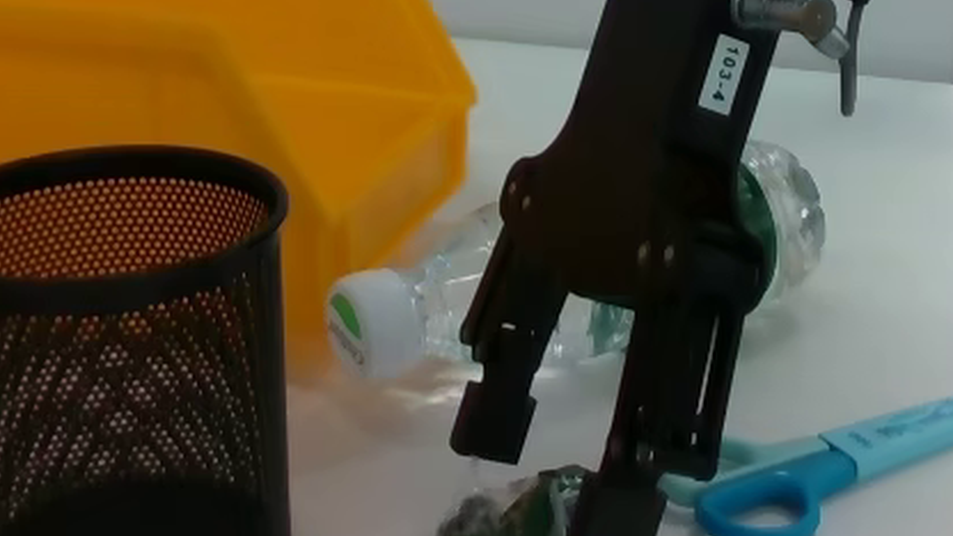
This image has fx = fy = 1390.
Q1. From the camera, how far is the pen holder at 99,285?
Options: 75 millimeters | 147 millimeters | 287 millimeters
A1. 287 millimeters

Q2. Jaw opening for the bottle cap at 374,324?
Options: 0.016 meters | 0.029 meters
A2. 0.029 meters

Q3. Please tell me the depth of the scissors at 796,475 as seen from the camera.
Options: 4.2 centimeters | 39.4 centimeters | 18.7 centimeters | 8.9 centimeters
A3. 39.4 centimeters

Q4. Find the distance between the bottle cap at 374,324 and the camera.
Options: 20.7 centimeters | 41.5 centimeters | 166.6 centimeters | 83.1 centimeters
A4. 41.5 centimeters

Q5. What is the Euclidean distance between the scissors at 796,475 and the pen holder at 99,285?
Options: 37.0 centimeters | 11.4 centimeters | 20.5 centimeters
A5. 20.5 centimeters

